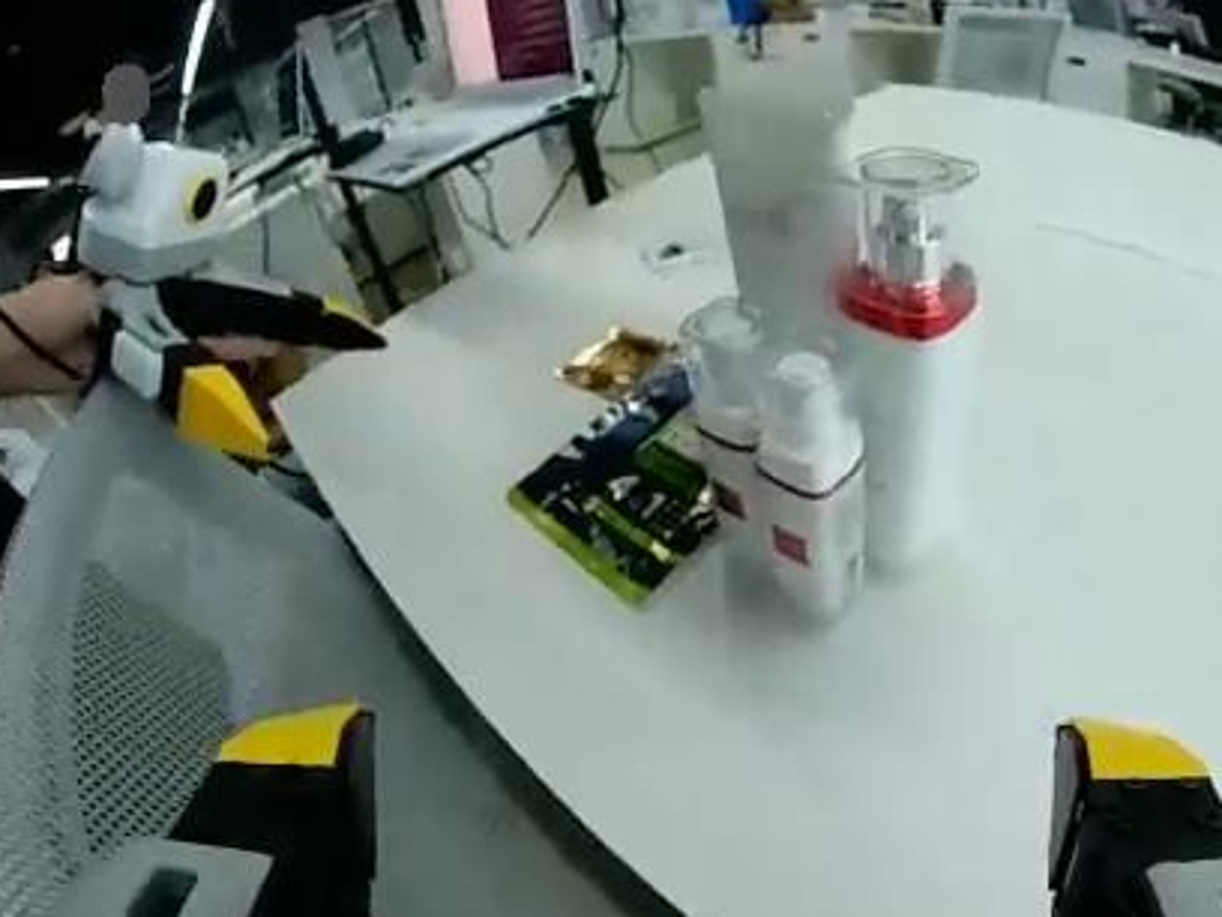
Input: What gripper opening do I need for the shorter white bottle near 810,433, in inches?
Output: 1.3 in
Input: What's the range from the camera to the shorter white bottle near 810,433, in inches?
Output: 7.1 in
